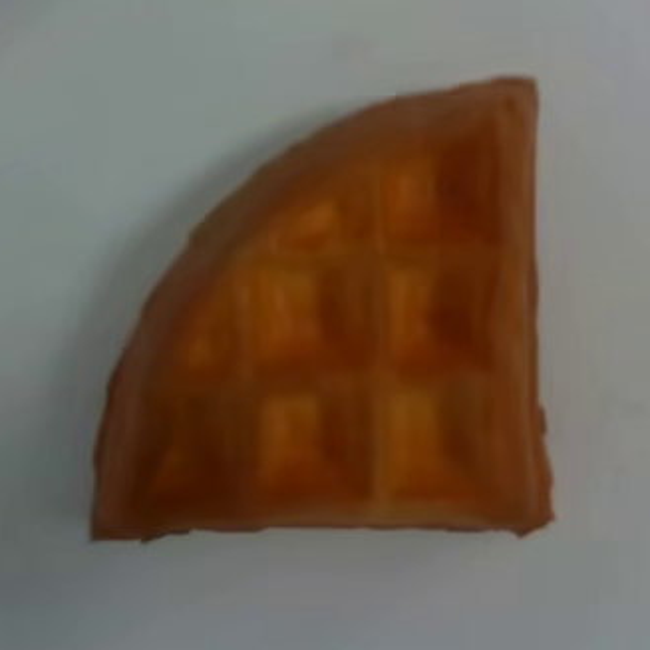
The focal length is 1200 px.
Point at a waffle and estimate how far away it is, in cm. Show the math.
Position in the image: (326, 368)
Edges: (143, 311), (535, 306)
Size in pixels = √((535 - 143)² + (311 - 306)²) = 392 px
Actual size ≈ 6.7 cm
Depth = focal length · actual size / size in pixels = 1200 · 6.7 / 392 = 20.5 cm
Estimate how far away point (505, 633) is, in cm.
22.9
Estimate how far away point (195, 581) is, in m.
0.233
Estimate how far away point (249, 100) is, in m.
0.231
